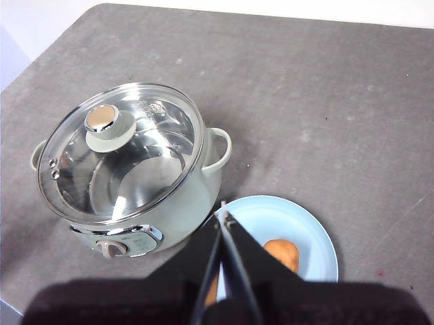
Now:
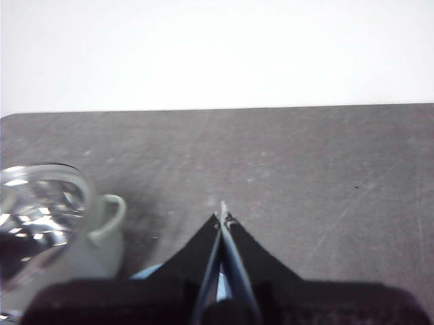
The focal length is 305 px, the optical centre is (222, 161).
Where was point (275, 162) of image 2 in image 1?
[383, 101]
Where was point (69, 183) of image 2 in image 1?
[178, 108]
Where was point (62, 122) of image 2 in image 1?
[151, 20]
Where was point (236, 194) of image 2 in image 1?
[333, 133]
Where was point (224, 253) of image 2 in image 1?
on the gripper
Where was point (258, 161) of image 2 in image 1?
[363, 96]
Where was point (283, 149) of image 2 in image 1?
[394, 86]
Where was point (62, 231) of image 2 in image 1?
[170, 149]
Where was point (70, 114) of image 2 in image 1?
[158, 9]
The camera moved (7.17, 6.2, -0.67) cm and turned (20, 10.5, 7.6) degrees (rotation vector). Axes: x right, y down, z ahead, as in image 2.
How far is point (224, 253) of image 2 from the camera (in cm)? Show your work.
Match in image 1: it moves with the camera, so can't triangulate
Depth ≈ 11.1 cm
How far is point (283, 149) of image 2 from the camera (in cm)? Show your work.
Match in image 1: (394, 86)
Lens distortion: small
Without the rotation = (394, 86) rotated by (-20, -10.5, -7.6) degrees = (319, 179)
Shift in x = 319 − 283 = 36 px
Pixels from centre = 319 − 222 = 97 px
Depth = (focal length × move right − pixels from centre × move ahead) ÷ shift = (305 × 7.17 − 97 × (-0.67)) ÷ 36 = (2186.85 − (-64.99)) ÷ 36 = 2251.84 ÷ 36 = 62.6 cm
